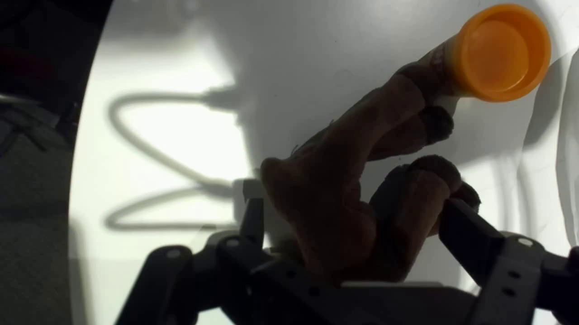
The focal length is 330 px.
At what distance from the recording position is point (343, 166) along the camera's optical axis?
0.166 metres

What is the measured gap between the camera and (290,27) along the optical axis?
0.218 m

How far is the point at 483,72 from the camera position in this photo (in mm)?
179

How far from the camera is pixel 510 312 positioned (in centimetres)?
7.6

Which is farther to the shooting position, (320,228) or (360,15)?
(360,15)

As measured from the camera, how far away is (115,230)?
0.226m

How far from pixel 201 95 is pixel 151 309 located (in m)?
0.160

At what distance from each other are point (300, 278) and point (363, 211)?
89 mm

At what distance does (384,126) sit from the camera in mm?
172

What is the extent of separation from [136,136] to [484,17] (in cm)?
21.6

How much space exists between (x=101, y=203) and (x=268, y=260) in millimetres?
172

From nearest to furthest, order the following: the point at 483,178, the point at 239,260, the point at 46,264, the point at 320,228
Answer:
1. the point at 239,260
2. the point at 320,228
3. the point at 483,178
4. the point at 46,264

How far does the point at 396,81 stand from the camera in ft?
0.579

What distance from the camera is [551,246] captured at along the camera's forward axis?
255mm

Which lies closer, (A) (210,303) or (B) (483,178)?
(A) (210,303)

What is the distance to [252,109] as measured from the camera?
0.223m

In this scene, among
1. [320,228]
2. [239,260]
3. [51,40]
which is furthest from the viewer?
[51,40]

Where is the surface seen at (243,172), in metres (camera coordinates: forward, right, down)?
(0.229, -0.033, 0.006)

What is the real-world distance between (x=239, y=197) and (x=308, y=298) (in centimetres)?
15.4

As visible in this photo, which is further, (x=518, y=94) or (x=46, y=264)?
(x=46, y=264)

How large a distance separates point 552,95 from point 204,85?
0.807 feet

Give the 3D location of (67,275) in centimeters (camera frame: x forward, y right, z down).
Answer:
(100.4, -67.6, 33.5)

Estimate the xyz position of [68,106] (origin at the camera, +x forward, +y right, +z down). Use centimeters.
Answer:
(21.3, -14.3, -3.8)
